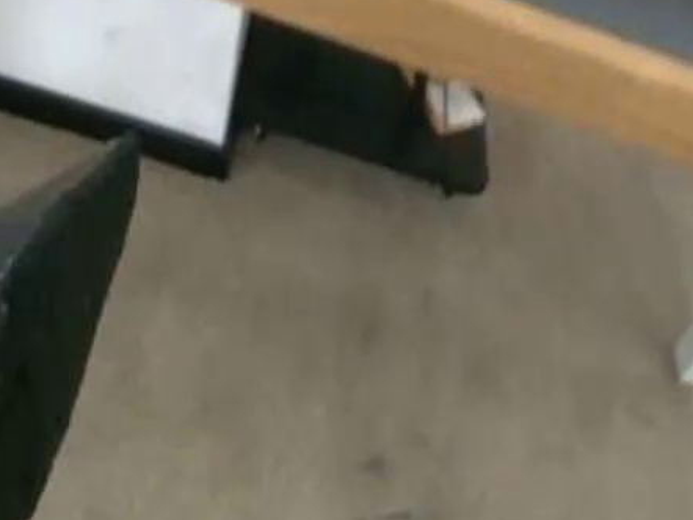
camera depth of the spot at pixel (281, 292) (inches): 45.6
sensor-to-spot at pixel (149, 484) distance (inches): 37.5
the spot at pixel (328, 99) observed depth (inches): 52.5
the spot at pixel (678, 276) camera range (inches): 55.4
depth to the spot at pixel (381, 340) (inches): 45.5
